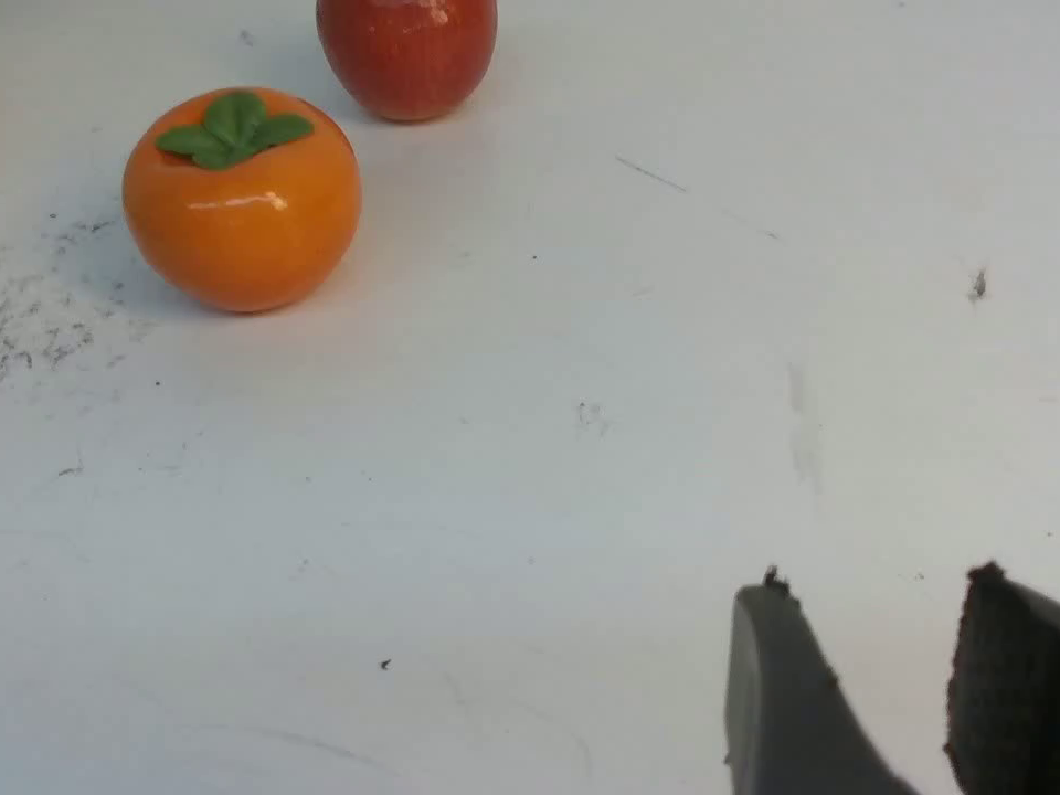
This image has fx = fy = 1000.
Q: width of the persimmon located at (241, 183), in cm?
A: Around 8.0 centimeters.
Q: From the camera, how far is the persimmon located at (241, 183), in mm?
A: Around 332 millimeters.
